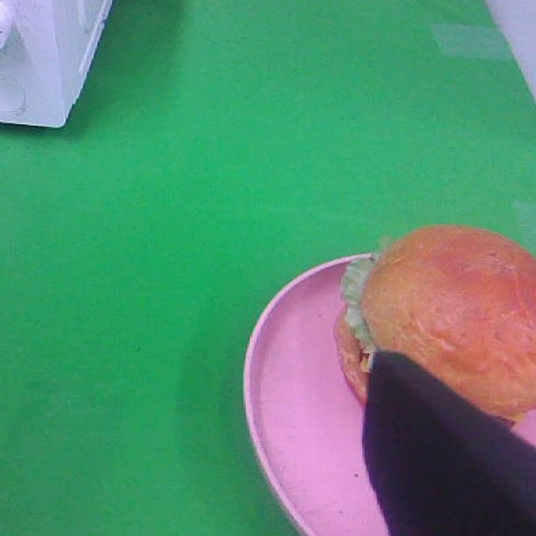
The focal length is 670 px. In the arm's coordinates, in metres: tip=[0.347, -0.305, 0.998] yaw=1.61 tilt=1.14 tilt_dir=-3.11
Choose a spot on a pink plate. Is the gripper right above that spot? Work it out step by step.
Pink plate: at (298, 419)
Spot straight below the gripper: below the image
Offset right in the image ~ 0.079 m
Offset up in the image ~ 0.117 m
Image right, in the arm's axes = (cos(yaw), sin(yaw)) = (cos(1.61), sin(1.61)) = (-0.039, 0.999)
Image up, in the arm's axes = (-sin(yaw), cos(yaw)) = (-0.999, -0.039)
Move = offset right * image right + offset up * image up = 0.079 * (-0.039, 0.999) + 0.117 * (-0.999, -0.039) = (-0.120, 0.074) m
Target = tip + move = (0.347, -0.305) + (-0.120, 0.074) = (0.227, -0.231) m
Length of the move = sqrt((-0.120)**2 + 0.074**2) = 0.141 m
Lined up (within 0.02 m)? 0.141 >= 0.02, so no
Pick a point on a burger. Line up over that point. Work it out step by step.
Burger: at (459, 316)
Spot straight below the gripper: below the image
Offset right in the image ~ 0.135 m
Offset up in the image ~ 0.119 m
Image right, in the arm's axes = (cos(yaw), sin(yaw)) = (cos(1.61), sin(1.61)) = (-0.039, 0.999)
Image up, in the arm's axes = (-sin(yaw), cos(yaw)) = (-0.999, -0.039)
Move = offset right * image right + offset up * image up = 0.135 * (-0.039, 0.999) + 0.119 * (-0.999, -0.039) = (-0.124, 0.130) m
Target = tip + move = (0.347, -0.305) + (-0.124, 0.130) = (0.223, -0.175) m
Length of the move = sqrt((-0.124)**2 + 0.130**2) = 0.180 m
Lined up before moving (within 0.02 m)? 0.180 >= 0.02, so no
